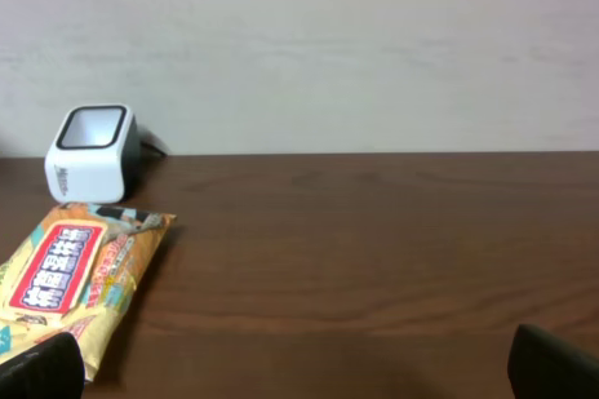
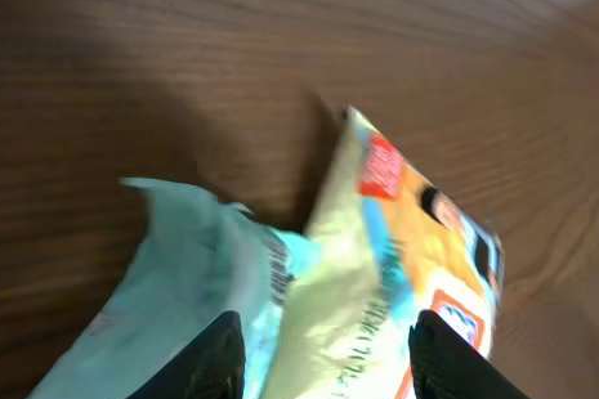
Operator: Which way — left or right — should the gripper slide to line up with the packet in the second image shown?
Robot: right
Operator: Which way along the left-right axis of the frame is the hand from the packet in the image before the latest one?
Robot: right
